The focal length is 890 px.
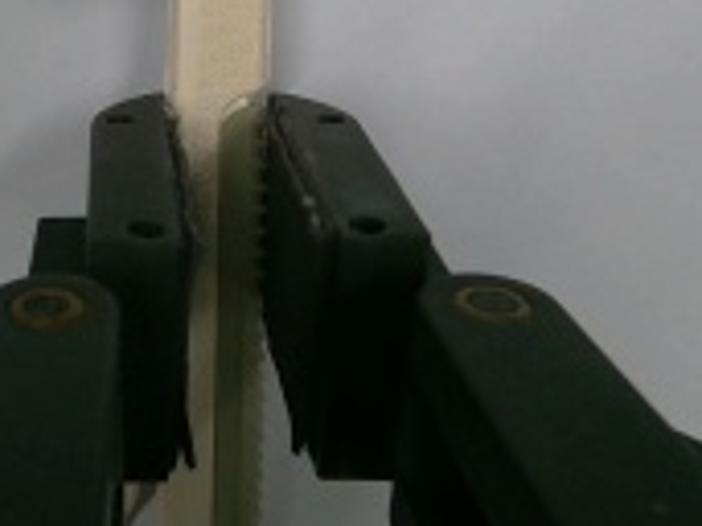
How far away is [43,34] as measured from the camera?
0.10 m

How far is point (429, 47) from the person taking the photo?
0.359 ft

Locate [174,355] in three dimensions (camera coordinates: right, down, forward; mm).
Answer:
(-16, 8, 79)

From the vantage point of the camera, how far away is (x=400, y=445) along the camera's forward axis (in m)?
0.08

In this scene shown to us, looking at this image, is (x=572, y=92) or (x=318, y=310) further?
(x=572, y=92)

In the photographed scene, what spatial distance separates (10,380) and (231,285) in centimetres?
3.7

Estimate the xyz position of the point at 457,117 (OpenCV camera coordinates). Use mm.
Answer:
(12, -18, 112)

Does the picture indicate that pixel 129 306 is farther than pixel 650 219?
No

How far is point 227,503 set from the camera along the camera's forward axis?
0.337ft

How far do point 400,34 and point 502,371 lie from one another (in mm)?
51

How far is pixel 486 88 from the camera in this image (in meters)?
0.11

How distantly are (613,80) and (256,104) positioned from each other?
47 millimetres

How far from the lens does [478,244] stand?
115 millimetres

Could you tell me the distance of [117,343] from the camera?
6.9 centimetres

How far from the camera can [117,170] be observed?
8.1cm

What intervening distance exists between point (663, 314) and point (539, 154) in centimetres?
2.6

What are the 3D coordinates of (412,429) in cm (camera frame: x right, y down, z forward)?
(0.5, 1.4, 8.2)

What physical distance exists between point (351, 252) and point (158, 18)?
0.03m

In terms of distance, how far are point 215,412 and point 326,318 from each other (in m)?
0.03

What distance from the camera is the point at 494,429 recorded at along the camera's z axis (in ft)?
0.22

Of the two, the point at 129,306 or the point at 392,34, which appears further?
the point at 392,34
